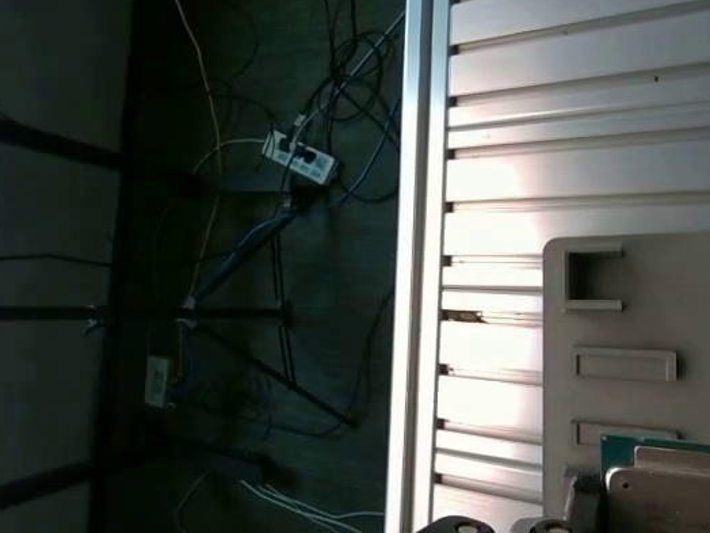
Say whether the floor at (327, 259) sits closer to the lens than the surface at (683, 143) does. no
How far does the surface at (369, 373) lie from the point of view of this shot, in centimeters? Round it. about 135 centimeters
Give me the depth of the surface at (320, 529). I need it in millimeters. about 1384 millimeters
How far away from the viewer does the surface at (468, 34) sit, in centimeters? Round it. about 38 centimeters
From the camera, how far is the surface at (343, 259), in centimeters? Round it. about 140 centimeters
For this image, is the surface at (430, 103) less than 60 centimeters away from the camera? yes
